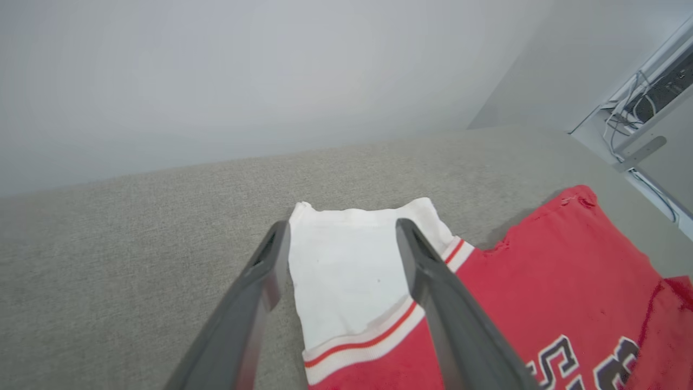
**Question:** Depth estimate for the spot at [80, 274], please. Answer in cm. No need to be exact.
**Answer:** Its depth is about 21 cm.

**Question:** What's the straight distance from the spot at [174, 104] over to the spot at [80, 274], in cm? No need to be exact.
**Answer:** They're about 21 cm apart.

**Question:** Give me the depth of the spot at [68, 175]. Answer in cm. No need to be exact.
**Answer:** About 34 cm.

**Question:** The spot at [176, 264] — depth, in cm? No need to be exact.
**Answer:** It's roughly 22 cm from the lens.

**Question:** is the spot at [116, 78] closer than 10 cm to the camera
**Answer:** No

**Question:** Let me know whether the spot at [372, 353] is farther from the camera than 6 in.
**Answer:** Yes

